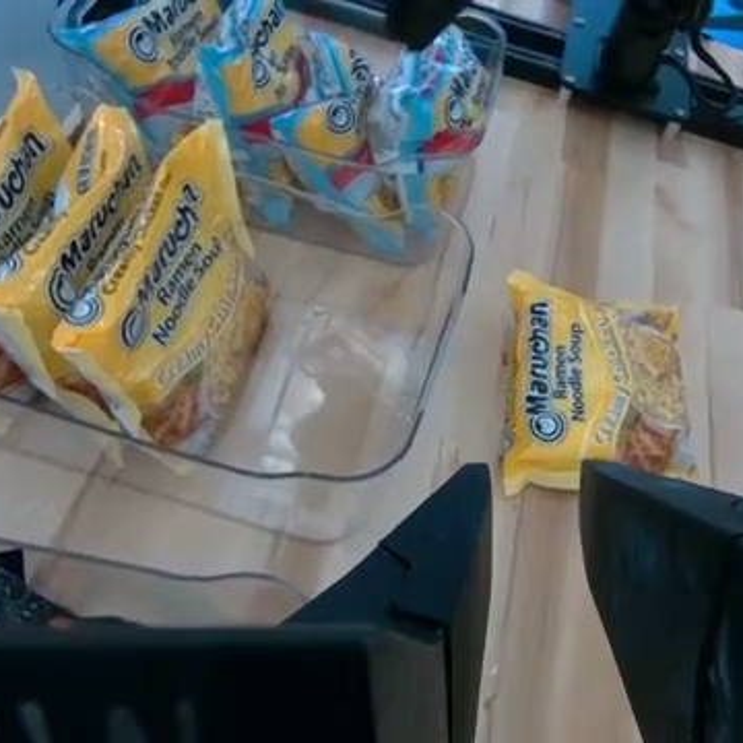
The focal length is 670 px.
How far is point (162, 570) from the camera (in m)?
0.331
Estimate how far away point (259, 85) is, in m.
0.417
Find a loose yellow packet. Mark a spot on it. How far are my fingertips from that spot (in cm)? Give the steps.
Where the fingertips would meet: pixel (535, 495), depth ≈ 11.0 cm
Loose yellow packet: pixel (601, 389), depth ≈ 41.2 cm
Ahead = object depth - fingertip depth = 41.2 - 11.0 = 30.2 cm
Right of the fingertips ≈ 6.9 cm
Down from the fingertips ≈ -1.3 cm
Total distance = sqrt(ahead^2 + right^2 + down^2) = sqrt(30.2^2 + 6.9^2 + (-1.3)^2) = 31.0 cm
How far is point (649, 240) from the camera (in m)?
0.551
